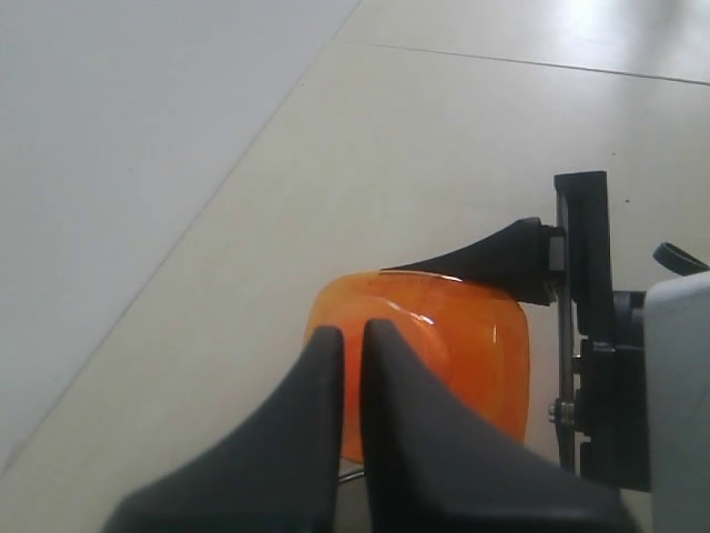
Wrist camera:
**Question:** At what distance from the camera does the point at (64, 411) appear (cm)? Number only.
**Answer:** 41.5

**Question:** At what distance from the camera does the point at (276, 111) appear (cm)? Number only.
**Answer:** 59.7

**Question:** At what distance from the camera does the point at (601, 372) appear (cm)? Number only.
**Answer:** 20.5

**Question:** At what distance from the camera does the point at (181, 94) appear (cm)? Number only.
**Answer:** 46.4

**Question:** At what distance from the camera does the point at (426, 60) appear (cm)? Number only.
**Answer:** 62.4

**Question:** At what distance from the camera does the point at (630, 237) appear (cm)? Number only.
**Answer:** 46.0

